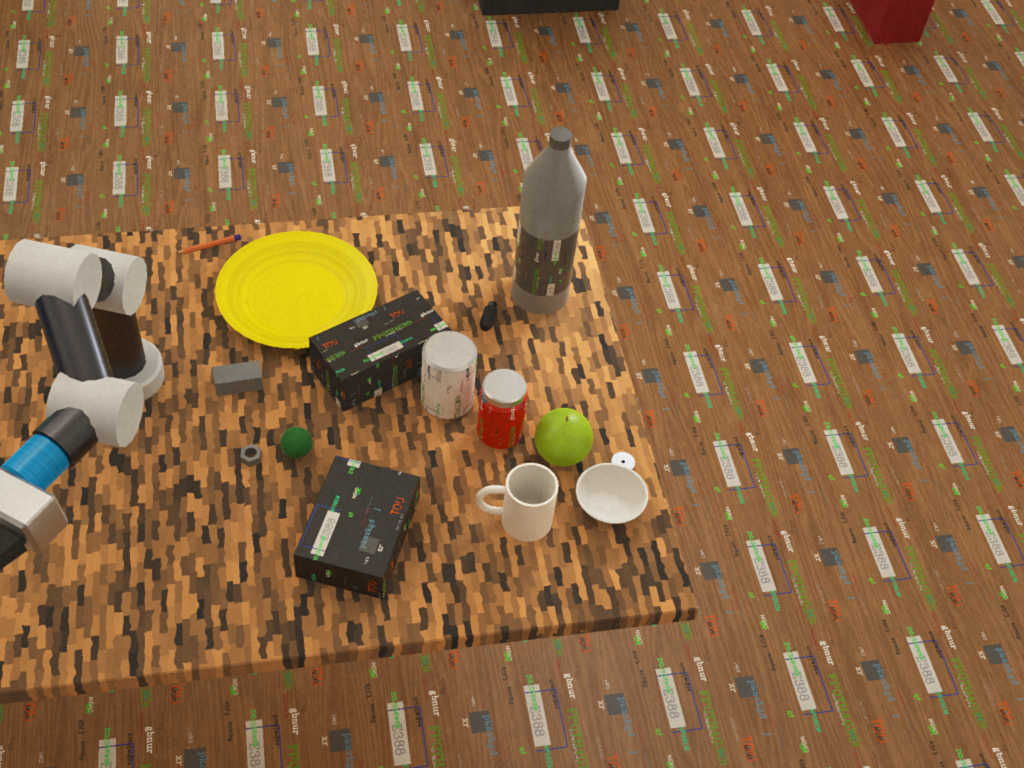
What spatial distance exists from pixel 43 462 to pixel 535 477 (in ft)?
1.997

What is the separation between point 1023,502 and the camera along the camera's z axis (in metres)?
2.685

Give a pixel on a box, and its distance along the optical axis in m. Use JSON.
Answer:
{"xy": [374, 349], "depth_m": 1.792}

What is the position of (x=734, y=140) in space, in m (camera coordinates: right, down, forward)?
(0.573, -0.627, 3.345)

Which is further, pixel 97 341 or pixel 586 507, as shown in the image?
pixel 586 507

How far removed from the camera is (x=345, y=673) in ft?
7.654

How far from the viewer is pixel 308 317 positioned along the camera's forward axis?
1908mm

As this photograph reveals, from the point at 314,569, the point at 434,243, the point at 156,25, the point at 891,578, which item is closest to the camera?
the point at 314,569

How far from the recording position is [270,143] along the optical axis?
10.519 feet

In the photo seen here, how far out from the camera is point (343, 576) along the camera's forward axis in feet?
5.274

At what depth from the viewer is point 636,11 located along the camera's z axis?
366.8 centimetres

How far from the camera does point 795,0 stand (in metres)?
3.759

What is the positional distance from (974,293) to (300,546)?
2.026 metres

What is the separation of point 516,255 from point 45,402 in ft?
2.266

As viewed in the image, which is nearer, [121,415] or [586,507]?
[121,415]

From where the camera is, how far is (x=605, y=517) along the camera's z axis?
5.658ft

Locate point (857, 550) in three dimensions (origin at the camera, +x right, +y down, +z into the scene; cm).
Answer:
(68.6, 33.1, 258.0)

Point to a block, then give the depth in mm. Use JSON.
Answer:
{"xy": [237, 378], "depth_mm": 1797}

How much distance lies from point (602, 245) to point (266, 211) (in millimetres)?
795
